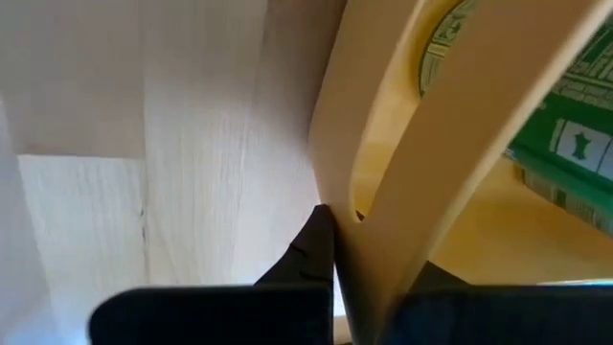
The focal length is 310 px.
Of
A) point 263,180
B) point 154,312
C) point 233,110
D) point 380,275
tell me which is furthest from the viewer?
point 263,180

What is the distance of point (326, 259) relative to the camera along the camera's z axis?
69mm

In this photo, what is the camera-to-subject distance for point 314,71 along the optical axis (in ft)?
0.475

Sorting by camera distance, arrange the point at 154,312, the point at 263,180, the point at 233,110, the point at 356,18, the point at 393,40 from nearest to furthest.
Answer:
the point at 154,312 < the point at 393,40 < the point at 356,18 < the point at 233,110 < the point at 263,180

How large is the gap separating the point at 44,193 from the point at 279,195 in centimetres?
10.6

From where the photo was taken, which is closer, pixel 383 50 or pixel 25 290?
pixel 383 50

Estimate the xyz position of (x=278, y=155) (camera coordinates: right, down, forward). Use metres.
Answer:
(-0.015, -0.009, 0.161)

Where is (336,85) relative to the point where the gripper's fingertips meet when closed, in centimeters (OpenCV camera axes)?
(0.1, -5.3, 1.2)

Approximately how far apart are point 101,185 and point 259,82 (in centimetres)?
8.5

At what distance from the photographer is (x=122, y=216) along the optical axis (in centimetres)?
15.0

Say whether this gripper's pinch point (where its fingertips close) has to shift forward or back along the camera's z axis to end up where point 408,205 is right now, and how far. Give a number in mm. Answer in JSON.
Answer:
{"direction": "back", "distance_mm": 43}

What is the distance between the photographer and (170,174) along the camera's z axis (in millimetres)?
146

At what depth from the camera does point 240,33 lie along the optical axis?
126 mm

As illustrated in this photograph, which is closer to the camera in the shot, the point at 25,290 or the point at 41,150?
the point at 41,150

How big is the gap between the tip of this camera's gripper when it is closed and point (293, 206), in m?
0.075

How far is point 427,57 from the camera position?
13.5 cm

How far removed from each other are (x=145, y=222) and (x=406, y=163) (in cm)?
13.8

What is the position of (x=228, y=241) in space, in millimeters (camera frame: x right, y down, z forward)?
(-45, 39, 179)

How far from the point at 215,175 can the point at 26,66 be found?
0.080 m

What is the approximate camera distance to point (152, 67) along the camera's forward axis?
122mm

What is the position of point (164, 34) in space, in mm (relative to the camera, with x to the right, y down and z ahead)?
(-54, -53, 117)

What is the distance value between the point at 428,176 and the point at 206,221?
5.27 inches

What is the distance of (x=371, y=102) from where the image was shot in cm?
9.1

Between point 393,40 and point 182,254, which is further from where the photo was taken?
point 182,254

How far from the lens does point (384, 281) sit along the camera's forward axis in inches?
2.43

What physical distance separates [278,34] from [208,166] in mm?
69

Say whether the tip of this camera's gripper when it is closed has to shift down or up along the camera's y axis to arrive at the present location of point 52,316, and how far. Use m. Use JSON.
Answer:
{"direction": "down", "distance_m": 0.059}
